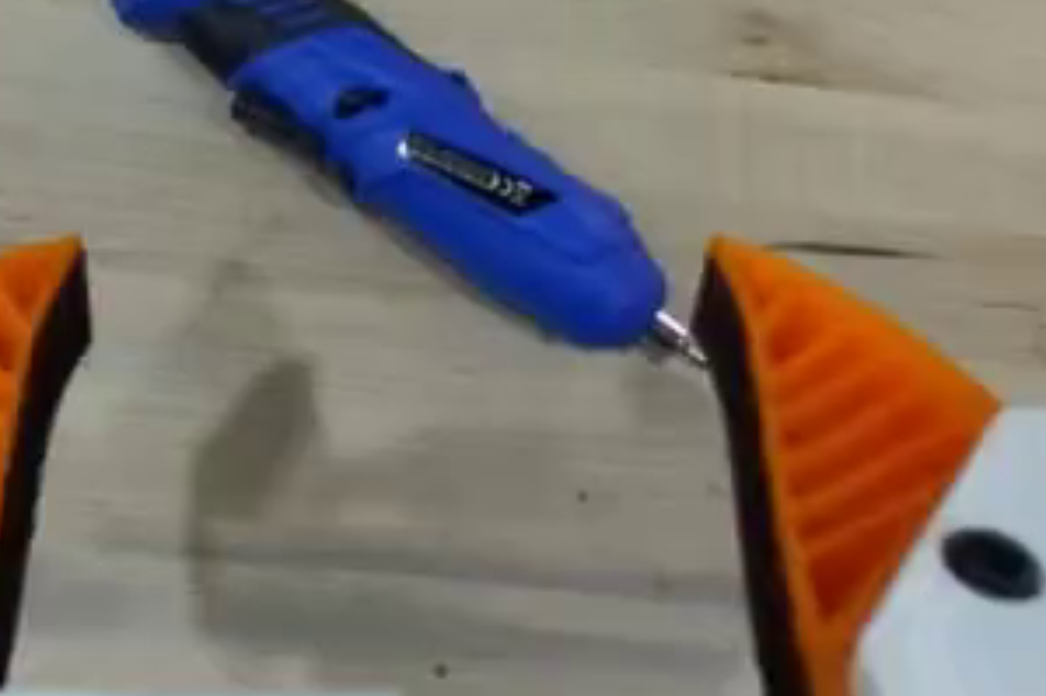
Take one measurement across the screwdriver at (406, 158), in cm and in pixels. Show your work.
True size ≈ 5.4 cm
Edges: (369, 211), (465, 77)
Size in pixels = √((465 - 369)² + (211 - 77)²) = 165 px
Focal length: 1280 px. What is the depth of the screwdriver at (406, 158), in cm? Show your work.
Depth = focal length · true size / size in pixels = 1280 · 5.4 / 165 = 41.9 cm
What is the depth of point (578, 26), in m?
0.460
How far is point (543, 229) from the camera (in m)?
0.398
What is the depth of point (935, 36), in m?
0.468
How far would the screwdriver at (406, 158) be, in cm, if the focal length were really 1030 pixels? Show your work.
Depth = focal length · true size / size in pixels = 1030 · 5.4 / 165 = 33.7 cm
